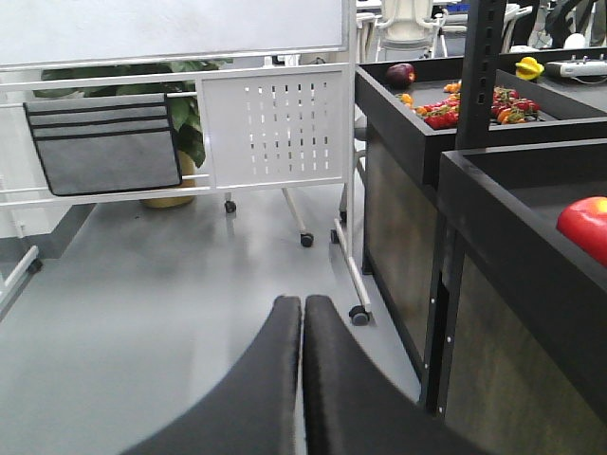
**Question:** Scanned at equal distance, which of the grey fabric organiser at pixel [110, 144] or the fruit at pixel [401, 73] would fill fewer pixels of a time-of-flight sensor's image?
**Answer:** the fruit

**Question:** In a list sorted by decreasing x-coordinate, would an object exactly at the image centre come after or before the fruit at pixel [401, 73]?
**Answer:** after

